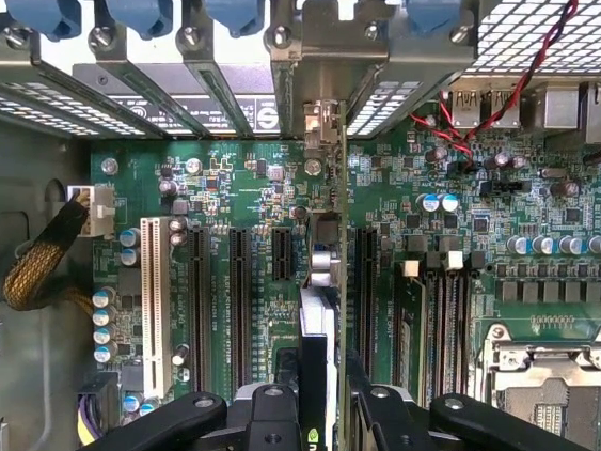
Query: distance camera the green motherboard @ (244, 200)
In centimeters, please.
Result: 20.5
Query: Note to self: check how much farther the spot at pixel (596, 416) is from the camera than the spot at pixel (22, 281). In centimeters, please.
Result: 7.5
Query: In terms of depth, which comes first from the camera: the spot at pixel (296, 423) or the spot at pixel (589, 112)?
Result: spot at pixel (296, 423)
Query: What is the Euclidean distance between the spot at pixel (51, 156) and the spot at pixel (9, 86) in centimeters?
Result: 7.8
